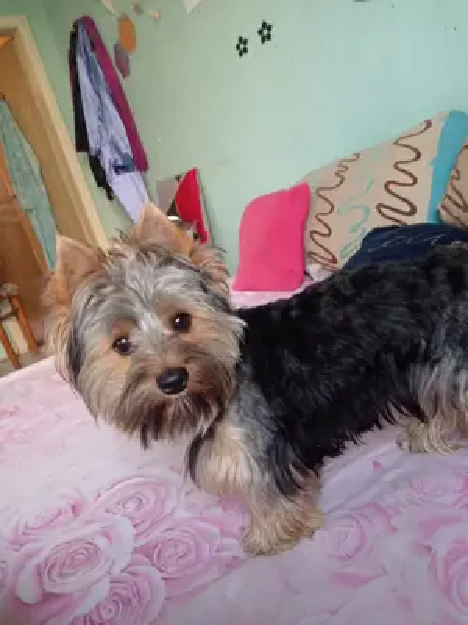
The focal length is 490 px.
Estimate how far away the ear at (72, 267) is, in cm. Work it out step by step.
Edge pixels: (66, 236), (50, 308)
Real size ≈ 6.4 cm
Size in pixels = √((66 − 50)² + (308 − 236)²) = 74 px
Depth = focal length × real size / size in pixels = 490 × 6.4 / 74 = 42.4 cm
